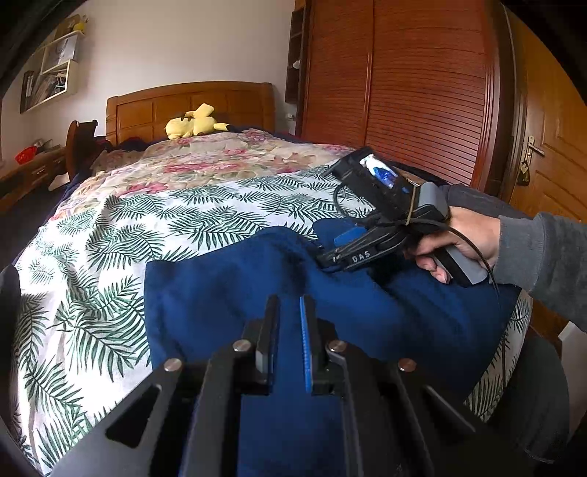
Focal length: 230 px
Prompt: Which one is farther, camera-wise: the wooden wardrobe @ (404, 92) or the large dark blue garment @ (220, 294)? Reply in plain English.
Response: Probably the wooden wardrobe.

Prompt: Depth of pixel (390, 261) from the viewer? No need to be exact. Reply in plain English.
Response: The depth is 0.27 meters.

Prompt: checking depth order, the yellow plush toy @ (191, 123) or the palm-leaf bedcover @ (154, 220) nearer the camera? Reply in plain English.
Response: That's the palm-leaf bedcover.

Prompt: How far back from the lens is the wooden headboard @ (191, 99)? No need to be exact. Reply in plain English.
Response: About 1.41 meters from the camera.

